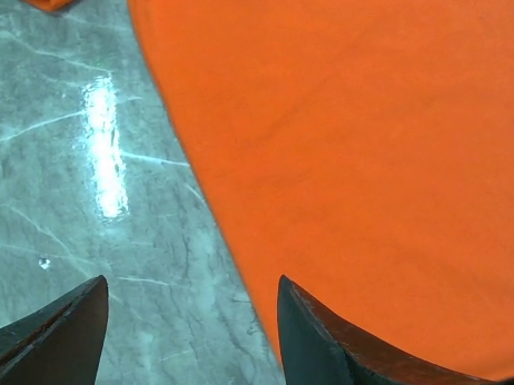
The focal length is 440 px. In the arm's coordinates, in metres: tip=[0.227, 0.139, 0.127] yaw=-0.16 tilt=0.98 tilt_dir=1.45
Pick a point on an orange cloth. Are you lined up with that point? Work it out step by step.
Orange cloth: pixel (361, 115)
Spot straight below the gripper: (209, 286)
Error right in the image: about 0.094 m
Error up in the image: about 0.106 m
Image right, in the arm's axes = (cos(yaw), sin(yaw)) = (cos(-0.16), sin(-0.16)) = (0.987, -0.159)
Image up, in the arm's axes = (-sin(yaw), cos(yaw)) = (0.159, 0.987)
Move = error right * image right + error up * image up = 0.094 * (0.987, -0.159) + 0.106 * (0.159, 0.987) = (0.110, 0.090) m
Goal = tip + move = (0.227, 0.139) + (0.110, 0.090) = (0.337, 0.229) m
Length of the move = sqrt(0.110^2 + 0.090^2) = 0.142 m
Lined up (within 0.02 m)? 0.142 >= 0.02, so no
